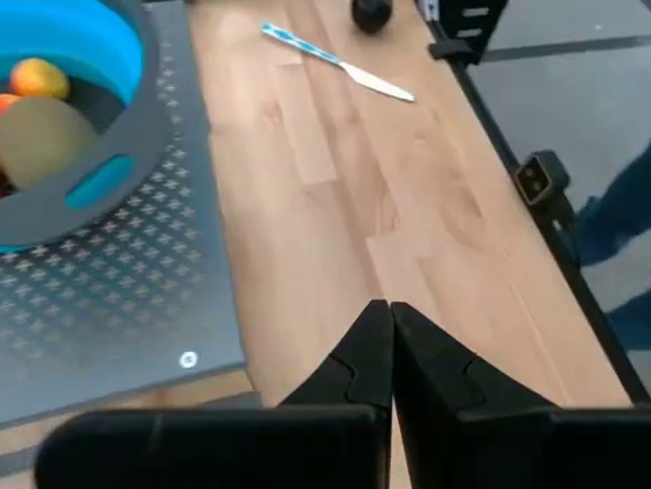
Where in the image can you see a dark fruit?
(372, 11)

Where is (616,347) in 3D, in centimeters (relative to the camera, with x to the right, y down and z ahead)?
(29.3, 10.3, 42.2)

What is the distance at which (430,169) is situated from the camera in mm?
507

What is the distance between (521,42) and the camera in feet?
6.16

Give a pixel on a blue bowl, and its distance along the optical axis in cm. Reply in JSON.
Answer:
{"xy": [117, 61], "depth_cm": 28.6}

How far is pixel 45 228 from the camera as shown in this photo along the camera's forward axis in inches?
7.32

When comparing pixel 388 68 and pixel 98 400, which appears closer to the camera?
pixel 98 400

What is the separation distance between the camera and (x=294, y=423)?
3.6 centimetres

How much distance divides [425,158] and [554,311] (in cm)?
22.1

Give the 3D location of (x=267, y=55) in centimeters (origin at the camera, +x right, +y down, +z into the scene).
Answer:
(-7.4, -24.6, 57.7)

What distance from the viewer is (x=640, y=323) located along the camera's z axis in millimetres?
971

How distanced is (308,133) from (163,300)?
31.6 cm

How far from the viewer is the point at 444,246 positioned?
0.46 meters

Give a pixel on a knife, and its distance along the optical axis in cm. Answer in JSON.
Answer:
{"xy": [337, 61], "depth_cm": 57.4}

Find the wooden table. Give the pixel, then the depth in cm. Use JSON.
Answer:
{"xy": [361, 177], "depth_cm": 49.5}

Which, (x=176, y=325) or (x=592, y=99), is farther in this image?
(x=592, y=99)

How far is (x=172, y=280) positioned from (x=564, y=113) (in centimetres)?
186.0

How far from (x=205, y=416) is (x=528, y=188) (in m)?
0.51

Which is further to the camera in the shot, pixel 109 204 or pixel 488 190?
pixel 488 190

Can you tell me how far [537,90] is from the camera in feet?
5.73

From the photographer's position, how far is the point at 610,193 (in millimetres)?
981
